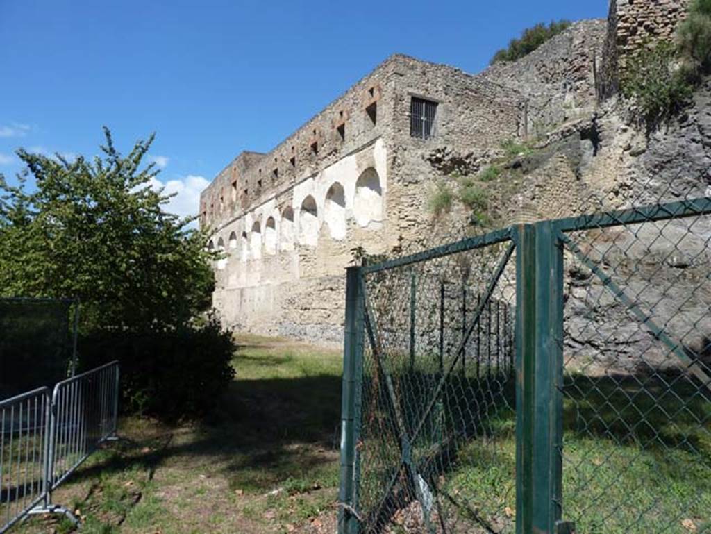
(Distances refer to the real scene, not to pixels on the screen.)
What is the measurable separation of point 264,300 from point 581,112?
602 inches

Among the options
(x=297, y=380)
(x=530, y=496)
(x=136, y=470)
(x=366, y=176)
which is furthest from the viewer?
(x=366, y=176)

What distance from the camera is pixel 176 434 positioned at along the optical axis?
6.58 meters

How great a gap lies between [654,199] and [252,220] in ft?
69.3

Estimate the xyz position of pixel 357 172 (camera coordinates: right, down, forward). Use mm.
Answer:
(62, -3355, 18578)

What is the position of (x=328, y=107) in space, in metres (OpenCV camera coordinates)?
(-1.06, -6.33, 20.72)

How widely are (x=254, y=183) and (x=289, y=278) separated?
8411mm

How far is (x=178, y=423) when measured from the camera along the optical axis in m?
6.96

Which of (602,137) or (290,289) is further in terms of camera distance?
(290,289)

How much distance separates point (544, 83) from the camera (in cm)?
2292

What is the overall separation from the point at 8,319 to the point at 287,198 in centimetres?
1828

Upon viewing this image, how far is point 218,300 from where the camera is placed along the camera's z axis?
102ft

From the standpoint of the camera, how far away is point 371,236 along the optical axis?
1781cm

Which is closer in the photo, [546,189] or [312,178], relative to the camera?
[546,189]

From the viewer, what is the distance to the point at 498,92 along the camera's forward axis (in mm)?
19625

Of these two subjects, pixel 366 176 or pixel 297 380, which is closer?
pixel 297 380

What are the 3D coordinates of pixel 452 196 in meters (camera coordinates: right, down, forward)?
(2.99, -2.16, 16.12)

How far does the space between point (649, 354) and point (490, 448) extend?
5.33 metres

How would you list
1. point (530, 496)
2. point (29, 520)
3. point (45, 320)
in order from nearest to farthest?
point (530, 496) < point (29, 520) < point (45, 320)

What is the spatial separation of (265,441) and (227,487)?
58.3 inches

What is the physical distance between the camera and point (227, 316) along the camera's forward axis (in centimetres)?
2892

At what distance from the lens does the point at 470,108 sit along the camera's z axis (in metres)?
18.6

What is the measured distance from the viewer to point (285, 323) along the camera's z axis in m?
21.1
